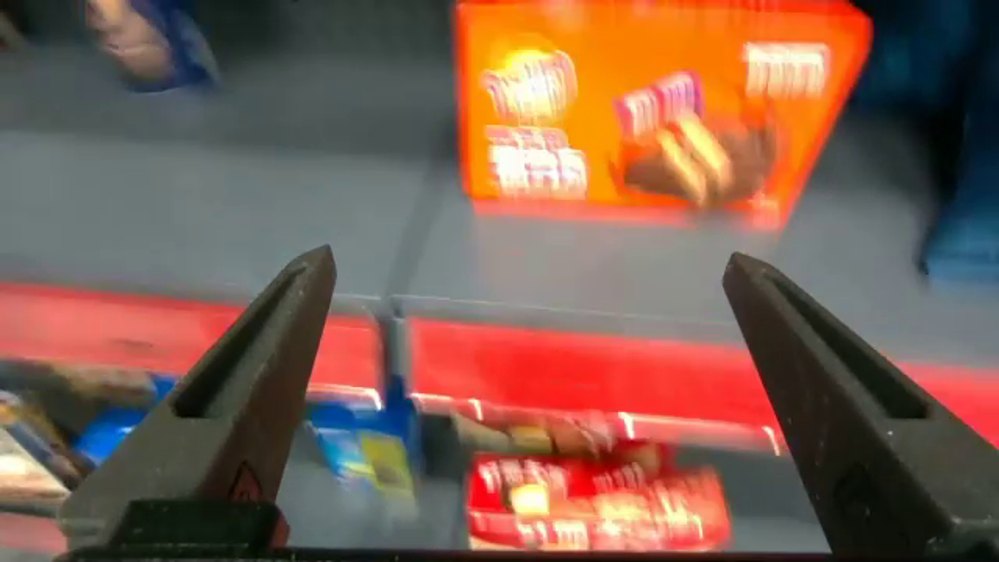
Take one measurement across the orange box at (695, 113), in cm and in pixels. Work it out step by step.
True span ≈ 19.0 cm
Endpoints: (461, 113), (837, 113)
Span in the image = 837 - 461 = 376 px
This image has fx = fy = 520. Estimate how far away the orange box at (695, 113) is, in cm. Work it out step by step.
Depth = focal length * true span / span in the image = 520 * 19.0 / 376 = 26.3 cm
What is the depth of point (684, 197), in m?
0.30
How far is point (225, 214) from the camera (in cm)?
29.8
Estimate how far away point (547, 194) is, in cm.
30.9
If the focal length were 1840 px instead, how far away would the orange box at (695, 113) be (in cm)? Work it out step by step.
Depth = focal length * true span / span in the image = 1840 * 19.0 / 376 = 93.0 cm
